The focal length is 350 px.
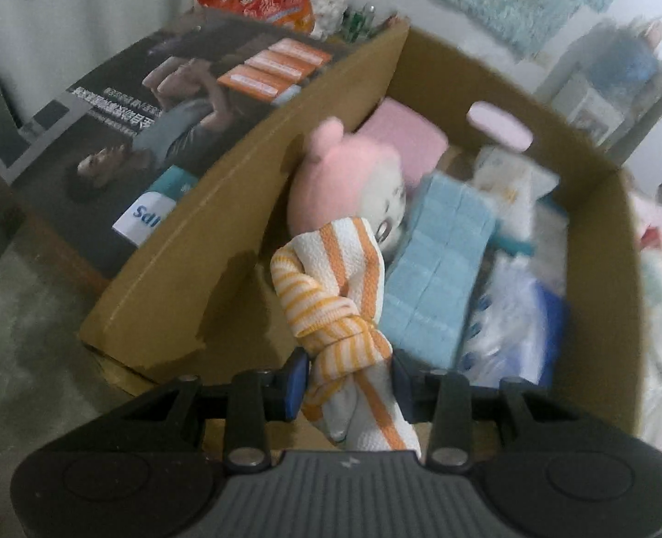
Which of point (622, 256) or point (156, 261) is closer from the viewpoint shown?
point (156, 261)

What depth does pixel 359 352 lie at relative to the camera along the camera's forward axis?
0.127 metres

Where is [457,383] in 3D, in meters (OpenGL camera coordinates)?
(0.037, -0.033, -0.092)

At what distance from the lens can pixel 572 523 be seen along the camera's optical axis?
3.4 cm

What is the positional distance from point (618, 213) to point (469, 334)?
0.673ft

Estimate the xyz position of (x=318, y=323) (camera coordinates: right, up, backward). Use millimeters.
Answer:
(-5, -21, -135)

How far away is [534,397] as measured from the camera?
0.076m

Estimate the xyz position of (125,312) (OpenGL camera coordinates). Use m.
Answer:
(-0.083, -0.017, -0.120)

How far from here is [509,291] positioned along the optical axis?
24.6 centimetres

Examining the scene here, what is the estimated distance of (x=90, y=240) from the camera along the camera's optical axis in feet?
0.944

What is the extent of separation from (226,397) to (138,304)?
0.067 meters

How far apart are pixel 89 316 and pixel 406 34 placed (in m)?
0.352

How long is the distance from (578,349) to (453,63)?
29.9cm

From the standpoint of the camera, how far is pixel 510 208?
0.918ft

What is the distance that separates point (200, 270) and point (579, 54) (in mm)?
1922

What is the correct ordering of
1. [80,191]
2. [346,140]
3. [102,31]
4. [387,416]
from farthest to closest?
[102,31], [80,191], [346,140], [387,416]

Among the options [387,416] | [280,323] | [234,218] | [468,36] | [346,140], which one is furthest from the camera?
[468,36]

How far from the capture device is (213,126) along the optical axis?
0.384 m

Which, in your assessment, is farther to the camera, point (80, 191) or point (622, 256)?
point (80, 191)

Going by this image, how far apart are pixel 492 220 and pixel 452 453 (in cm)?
25.0

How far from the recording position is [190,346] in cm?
20.5

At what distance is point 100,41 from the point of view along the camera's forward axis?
73.3cm

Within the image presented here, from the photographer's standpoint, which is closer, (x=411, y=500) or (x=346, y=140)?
(x=411, y=500)
